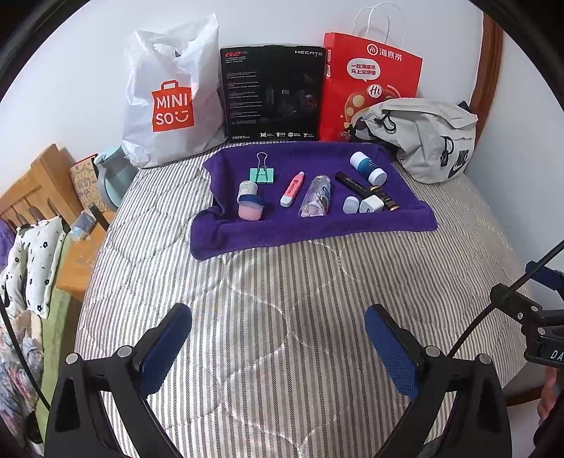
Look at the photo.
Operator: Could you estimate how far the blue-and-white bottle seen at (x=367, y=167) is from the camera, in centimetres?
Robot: approximately 36 centimetres
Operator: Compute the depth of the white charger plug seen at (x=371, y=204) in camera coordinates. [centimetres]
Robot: approximately 31 centimetres
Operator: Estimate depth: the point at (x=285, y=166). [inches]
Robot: approximately 16 inches
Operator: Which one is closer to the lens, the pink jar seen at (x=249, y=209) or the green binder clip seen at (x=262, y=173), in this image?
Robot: the pink jar
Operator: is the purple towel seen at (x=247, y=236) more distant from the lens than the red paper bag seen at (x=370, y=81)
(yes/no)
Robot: no
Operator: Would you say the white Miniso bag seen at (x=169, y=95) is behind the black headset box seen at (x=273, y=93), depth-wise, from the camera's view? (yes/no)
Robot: no
